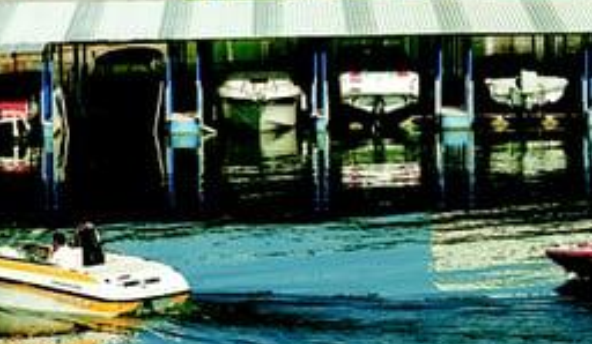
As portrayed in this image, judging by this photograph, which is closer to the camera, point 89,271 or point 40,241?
point 89,271

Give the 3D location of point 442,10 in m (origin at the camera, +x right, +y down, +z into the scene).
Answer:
(5.64, -6.22, 77.74)

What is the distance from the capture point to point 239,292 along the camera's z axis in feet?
147

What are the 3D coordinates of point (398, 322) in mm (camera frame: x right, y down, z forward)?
(2073, 3032, 40758)

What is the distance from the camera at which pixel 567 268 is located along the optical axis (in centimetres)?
4478

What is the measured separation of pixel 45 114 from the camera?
261 ft

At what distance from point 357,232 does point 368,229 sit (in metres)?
0.59

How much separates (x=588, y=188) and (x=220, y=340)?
26.1 m

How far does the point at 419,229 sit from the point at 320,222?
3224 millimetres

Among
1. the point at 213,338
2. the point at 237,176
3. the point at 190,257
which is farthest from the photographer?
the point at 237,176

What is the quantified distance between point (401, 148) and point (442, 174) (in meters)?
9.13

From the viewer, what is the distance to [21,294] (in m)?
43.5

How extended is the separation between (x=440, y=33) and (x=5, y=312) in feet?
113

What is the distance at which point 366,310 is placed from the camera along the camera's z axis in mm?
42081

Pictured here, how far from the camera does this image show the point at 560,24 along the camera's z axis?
2969 inches

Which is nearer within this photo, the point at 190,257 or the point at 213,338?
the point at 213,338

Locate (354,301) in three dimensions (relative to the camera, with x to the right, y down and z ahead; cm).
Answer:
(126, 276, 4316)

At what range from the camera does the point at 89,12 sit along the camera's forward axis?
257ft

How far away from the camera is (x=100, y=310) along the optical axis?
42.1 meters

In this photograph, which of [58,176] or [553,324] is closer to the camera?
[553,324]

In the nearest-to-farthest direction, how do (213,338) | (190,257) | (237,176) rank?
(213,338) < (190,257) < (237,176)

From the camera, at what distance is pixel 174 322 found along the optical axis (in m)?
41.9

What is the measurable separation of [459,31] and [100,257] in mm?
34182
